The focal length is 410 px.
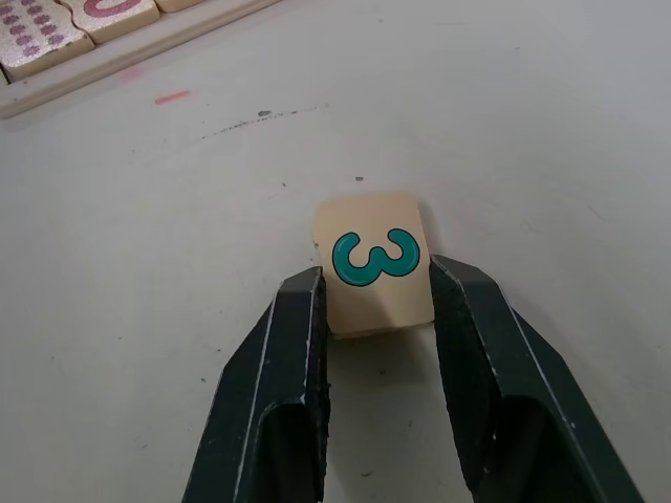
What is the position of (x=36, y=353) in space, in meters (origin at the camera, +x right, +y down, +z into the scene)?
(-0.070, 0.025, 0.095)

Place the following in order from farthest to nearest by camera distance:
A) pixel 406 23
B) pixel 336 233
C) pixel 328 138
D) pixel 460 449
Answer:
1. pixel 406 23
2. pixel 328 138
3. pixel 336 233
4. pixel 460 449

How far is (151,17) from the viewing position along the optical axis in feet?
0.479

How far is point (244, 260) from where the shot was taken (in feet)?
0.349

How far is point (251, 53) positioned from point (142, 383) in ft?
0.369

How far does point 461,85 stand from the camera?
134mm

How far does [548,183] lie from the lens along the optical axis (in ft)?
0.379

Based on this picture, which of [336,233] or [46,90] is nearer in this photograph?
[336,233]

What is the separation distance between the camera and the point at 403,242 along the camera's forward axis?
0.101 metres

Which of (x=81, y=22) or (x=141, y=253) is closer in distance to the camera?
(x=141, y=253)

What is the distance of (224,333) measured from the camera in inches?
3.84

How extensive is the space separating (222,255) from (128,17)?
101mm

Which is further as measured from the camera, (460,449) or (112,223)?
(112,223)

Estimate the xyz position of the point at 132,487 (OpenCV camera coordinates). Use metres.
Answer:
(-0.041, 0.048, 0.082)

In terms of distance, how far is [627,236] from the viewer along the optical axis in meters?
0.107

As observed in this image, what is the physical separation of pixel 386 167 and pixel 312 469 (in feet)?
0.270

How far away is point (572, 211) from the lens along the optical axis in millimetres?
111

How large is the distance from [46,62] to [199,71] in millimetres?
51

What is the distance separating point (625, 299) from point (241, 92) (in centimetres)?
12.5

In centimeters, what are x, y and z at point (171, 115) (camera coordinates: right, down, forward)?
(-5.3, -4.3, 13.1)

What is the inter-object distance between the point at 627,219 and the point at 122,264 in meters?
0.135

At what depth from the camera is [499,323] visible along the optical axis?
0.223 feet

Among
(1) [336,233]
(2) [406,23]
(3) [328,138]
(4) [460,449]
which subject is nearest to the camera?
(4) [460,449]
